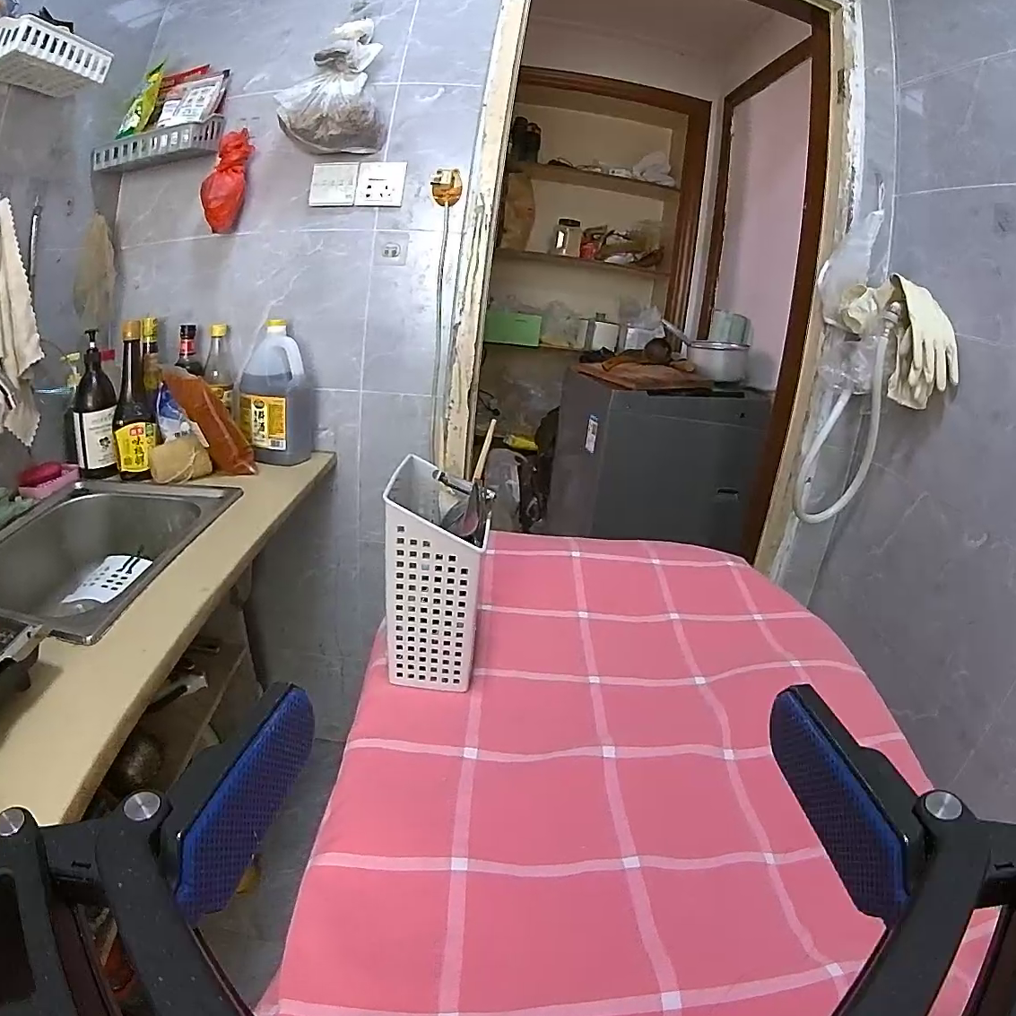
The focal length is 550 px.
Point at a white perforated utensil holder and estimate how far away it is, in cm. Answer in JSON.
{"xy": [433, 588], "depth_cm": 40.5}
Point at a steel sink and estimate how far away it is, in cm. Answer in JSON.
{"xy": [77, 547], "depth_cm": 66.6}
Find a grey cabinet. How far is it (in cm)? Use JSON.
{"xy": [660, 462], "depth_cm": 142.9}
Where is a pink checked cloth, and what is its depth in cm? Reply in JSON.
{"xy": [606, 768], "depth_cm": 37.3}
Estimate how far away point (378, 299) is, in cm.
87.7
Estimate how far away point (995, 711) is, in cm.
60.6
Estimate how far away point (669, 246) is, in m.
2.038
